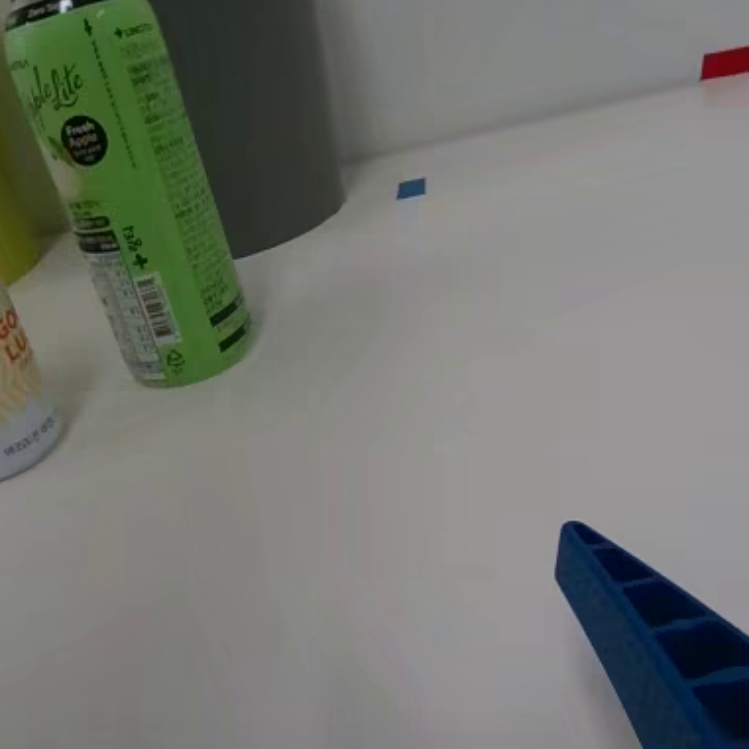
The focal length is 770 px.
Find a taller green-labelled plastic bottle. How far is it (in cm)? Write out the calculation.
Position in the image: (95, 73)
Edges: (47, 157), (184, 107)
Size in pixels = sqrt((184 - 47)**2 + (157 - 107)**2) = 146 px
True size ~ 6.0 cm
Depth = focal length * true size / size in pixels = 770 * 6.0 / 146 = 31.6 cm
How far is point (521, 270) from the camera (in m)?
0.366
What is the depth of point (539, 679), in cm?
17.4
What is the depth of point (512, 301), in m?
0.340
